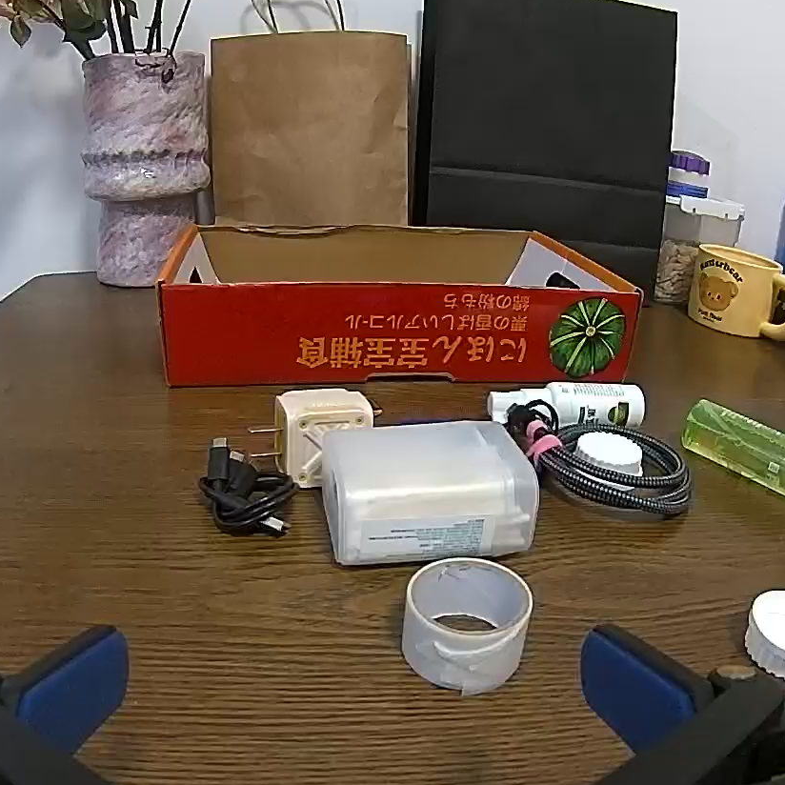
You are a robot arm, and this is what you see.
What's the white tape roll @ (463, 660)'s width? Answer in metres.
0.042 m
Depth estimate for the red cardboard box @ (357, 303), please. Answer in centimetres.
44.3 cm
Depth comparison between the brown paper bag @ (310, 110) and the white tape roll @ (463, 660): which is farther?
The brown paper bag
